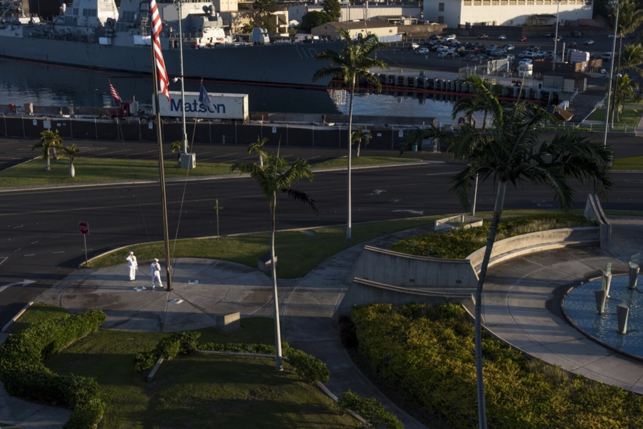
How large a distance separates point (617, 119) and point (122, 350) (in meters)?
63.3

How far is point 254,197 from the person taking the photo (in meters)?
44.5

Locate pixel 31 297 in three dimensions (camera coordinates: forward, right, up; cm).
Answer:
(2838, -1182, -339)

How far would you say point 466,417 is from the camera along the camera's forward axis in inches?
724

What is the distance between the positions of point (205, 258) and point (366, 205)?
515 inches

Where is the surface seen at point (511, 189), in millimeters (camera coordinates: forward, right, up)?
(45969, 12580, 1629)

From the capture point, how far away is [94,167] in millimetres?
51094

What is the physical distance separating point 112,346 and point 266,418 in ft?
24.8

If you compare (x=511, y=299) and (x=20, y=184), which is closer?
(x=511, y=299)

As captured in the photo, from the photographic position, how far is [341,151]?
59.8 metres

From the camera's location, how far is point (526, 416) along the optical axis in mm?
17688

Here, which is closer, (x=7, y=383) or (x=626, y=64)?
(x=7, y=383)

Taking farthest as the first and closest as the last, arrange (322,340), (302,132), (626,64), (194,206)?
(626,64), (302,132), (194,206), (322,340)

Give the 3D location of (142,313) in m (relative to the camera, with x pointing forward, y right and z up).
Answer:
(26.77, -6.87, -3.83)

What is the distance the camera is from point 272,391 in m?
20.2

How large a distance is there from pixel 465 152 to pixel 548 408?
7451mm

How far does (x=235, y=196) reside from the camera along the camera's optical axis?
4456 centimetres

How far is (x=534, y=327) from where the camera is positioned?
78.4 feet

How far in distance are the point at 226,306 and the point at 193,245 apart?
793cm

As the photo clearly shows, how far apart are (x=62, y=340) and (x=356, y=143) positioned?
41.1m

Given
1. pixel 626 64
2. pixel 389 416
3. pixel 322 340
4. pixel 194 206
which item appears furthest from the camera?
pixel 626 64

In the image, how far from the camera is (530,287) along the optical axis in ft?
90.4
